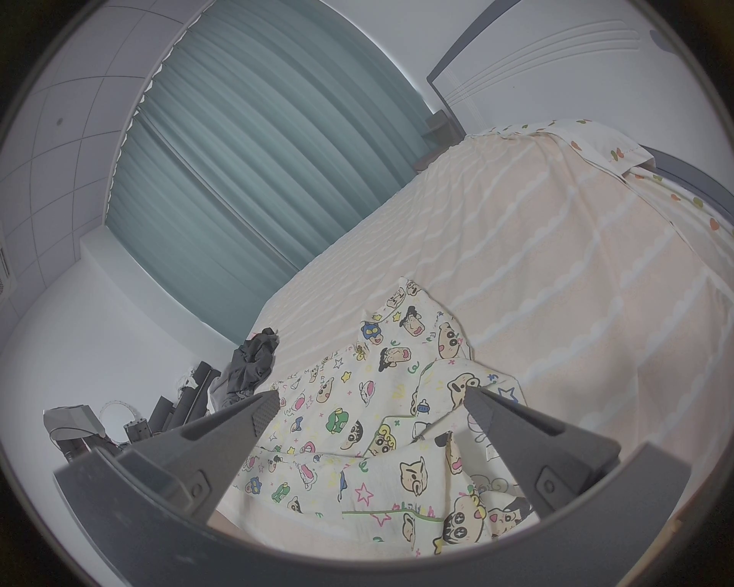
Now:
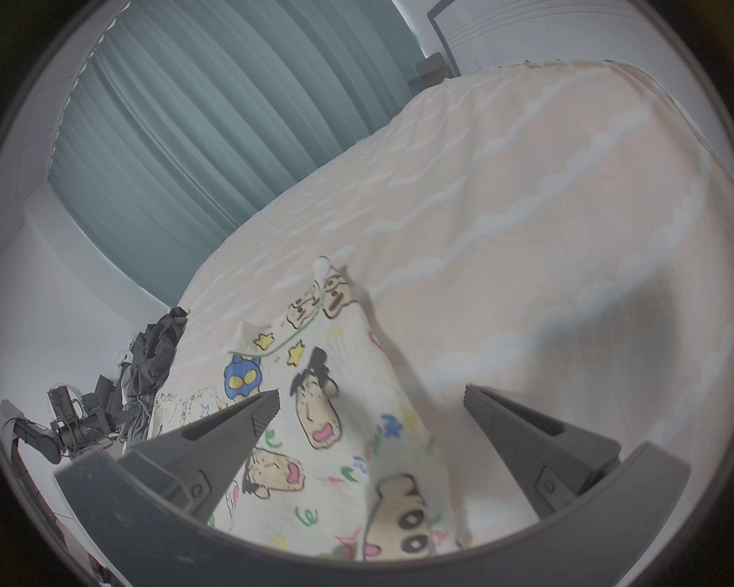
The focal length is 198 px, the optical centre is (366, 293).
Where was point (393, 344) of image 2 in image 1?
[438, 300]
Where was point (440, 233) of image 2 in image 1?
[452, 260]
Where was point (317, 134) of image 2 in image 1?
[357, 189]
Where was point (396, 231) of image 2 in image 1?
[433, 261]
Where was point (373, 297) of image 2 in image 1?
[428, 288]
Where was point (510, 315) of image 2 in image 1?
[474, 281]
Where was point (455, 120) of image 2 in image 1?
[456, 196]
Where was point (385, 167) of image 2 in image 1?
[422, 225]
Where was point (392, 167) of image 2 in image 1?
[426, 225]
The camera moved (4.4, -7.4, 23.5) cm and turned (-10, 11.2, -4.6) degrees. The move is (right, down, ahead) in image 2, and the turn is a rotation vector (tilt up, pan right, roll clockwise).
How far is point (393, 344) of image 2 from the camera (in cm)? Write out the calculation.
In image 1: (438, 300)
Lens distortion: small
Corrected for the turn = (438, 300) rotated by (10, -11.2, 4.6) degrees = (397, 270)
Disparity in y = 270 - 344 = -74 px
Pixels from centre = 270 - 293 = -23 px
Depth = (focal length × move down - pixels from centre × move ahead) / disparity = (198 × (-7.4) - (-23) × 23.5) / (-74) = (-1465.2 - (-540.5)) / (-74) = -924.7 / (-74) = 12.5 cm
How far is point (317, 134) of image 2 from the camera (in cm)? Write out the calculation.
In image 1: (357, 189)
Lens distortion: too large to triangulate
Depth by eye ≈ 100.3 cm
